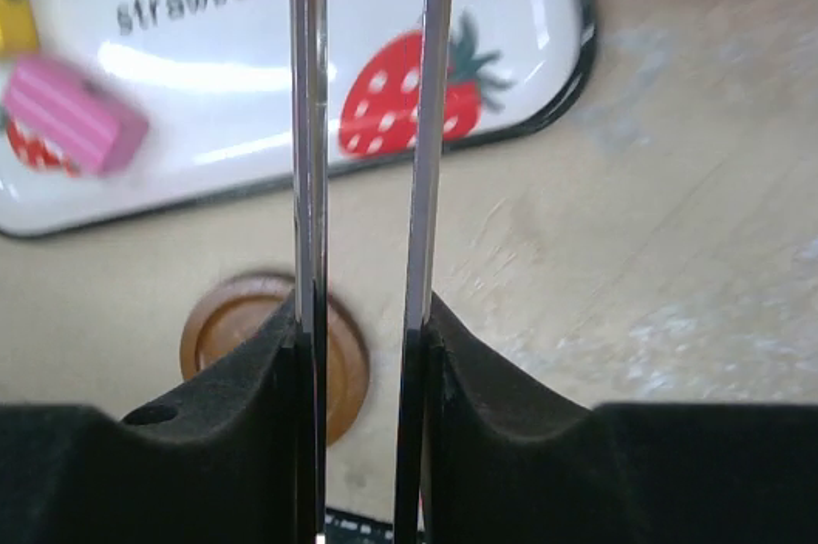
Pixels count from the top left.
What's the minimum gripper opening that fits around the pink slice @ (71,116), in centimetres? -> 4.1 centimetres
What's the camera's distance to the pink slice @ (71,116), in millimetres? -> 306 millimetres
